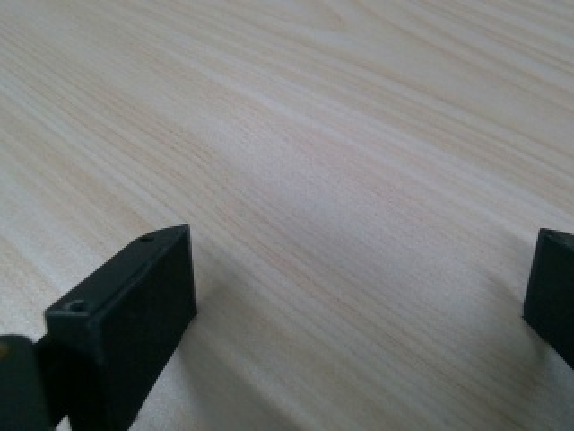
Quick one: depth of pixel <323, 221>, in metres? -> 0.112
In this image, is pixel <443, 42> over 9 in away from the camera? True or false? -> false
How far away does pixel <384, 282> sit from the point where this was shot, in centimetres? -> 10.2
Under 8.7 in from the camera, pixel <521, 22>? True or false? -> true
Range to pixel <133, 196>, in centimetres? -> 12.1
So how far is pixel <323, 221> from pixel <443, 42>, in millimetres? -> 91
